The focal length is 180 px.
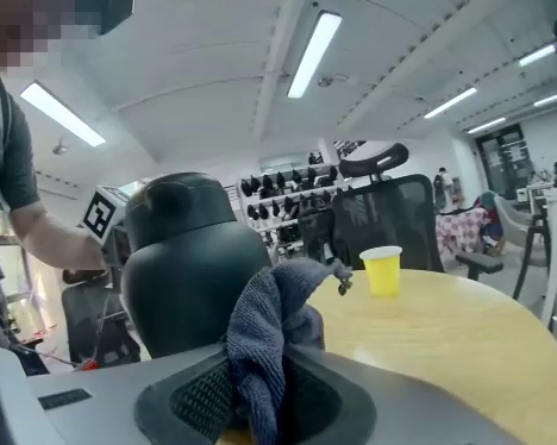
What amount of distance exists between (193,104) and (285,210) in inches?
80.54

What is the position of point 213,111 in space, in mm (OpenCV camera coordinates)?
(-927, -1697, 2437)

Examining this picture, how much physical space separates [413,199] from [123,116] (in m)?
3.070

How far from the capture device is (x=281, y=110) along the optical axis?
9.405 feet

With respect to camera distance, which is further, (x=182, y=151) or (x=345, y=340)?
(x=182, y=151)

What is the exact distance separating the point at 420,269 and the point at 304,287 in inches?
36.72

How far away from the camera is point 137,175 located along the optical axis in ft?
9.136

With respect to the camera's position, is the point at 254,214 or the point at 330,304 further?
the point at 254,214

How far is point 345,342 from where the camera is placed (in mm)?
190

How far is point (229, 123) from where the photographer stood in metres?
2.851

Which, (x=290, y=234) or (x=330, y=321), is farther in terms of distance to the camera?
(x=290, y=234)

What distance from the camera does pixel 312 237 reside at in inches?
70.12

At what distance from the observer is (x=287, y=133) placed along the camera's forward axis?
11.764 feet

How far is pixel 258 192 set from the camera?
2.887 meters

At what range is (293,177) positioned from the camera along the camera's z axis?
2.974m

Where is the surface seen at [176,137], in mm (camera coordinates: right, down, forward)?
(-1656, -1481, 2663)

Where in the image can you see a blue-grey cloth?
(263, 349)

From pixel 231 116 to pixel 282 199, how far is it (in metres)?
1.589

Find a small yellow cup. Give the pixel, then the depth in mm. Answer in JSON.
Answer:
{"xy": [382, 270], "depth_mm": 275}
